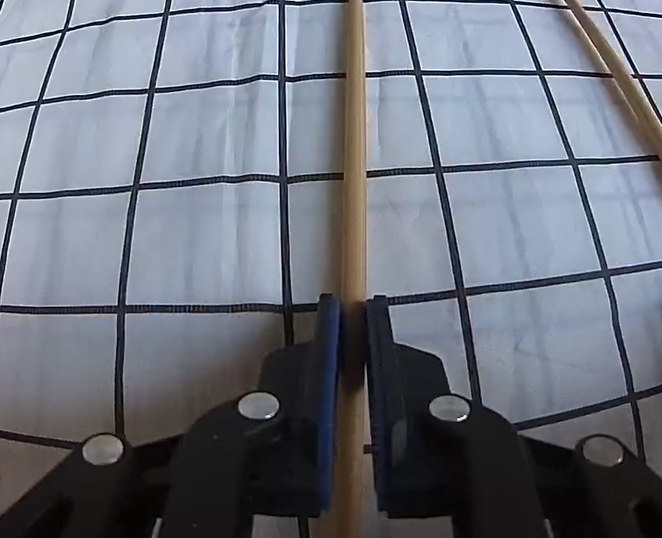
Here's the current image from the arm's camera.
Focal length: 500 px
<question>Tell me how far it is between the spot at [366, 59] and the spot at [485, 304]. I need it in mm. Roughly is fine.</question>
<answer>93</answer>
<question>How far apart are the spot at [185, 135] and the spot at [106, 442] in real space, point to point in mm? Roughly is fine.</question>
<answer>106</answer>
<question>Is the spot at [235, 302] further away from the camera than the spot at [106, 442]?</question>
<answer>Yes</answer>
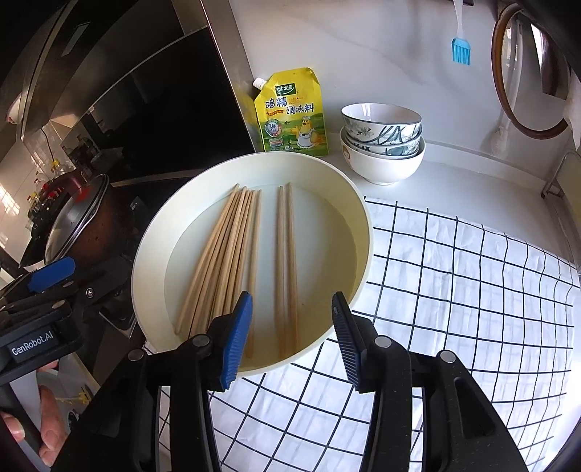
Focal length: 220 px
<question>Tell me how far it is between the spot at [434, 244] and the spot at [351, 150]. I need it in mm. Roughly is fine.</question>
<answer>172</answer>
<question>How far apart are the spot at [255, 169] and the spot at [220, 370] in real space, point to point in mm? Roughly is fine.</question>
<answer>305</answer>
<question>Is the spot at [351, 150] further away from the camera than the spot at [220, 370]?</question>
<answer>Yes</answer>
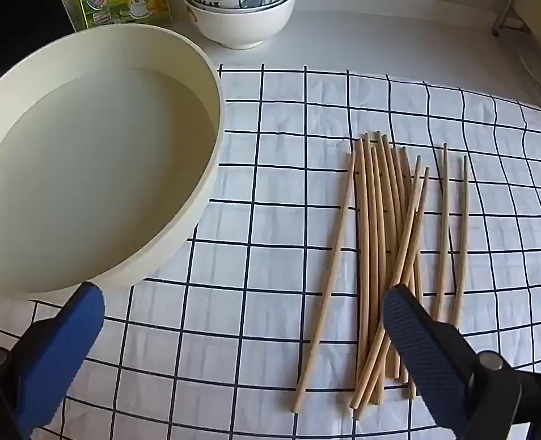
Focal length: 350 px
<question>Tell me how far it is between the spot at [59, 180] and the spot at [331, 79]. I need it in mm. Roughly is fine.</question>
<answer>301</answer>
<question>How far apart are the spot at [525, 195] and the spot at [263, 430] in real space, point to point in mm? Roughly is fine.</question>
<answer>359</answer>
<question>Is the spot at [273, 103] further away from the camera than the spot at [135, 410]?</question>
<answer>Yes</answer>
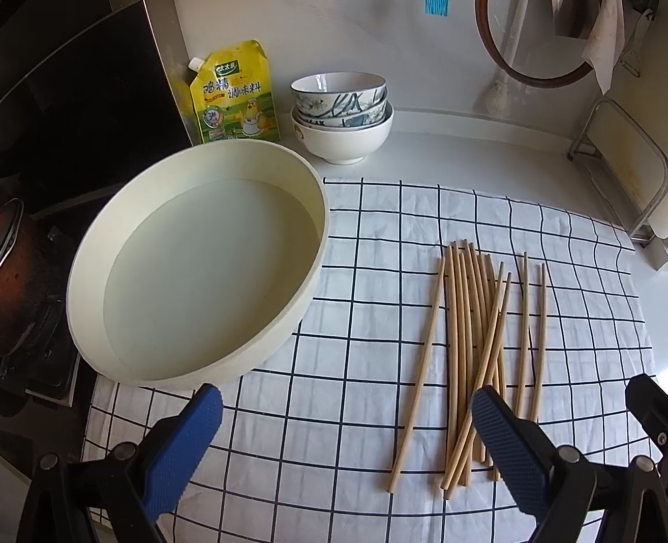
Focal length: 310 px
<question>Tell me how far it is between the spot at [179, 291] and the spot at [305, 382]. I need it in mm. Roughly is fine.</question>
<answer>159</answer>
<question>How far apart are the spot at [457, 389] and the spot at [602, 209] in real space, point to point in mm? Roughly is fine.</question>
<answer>428</answer>
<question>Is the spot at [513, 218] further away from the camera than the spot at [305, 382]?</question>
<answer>Yes</answer>
